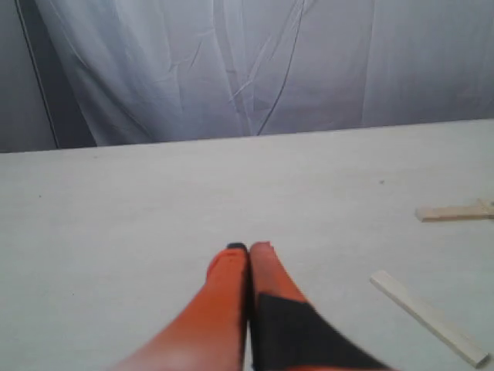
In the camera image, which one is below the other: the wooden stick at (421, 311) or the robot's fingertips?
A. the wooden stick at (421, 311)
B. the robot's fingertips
A
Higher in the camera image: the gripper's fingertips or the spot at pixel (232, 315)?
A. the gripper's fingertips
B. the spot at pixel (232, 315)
A
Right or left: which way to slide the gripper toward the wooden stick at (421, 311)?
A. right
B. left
A
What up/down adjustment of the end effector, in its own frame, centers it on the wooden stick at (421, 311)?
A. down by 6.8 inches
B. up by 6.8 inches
A
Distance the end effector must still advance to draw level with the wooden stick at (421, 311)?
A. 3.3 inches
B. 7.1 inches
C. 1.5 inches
B
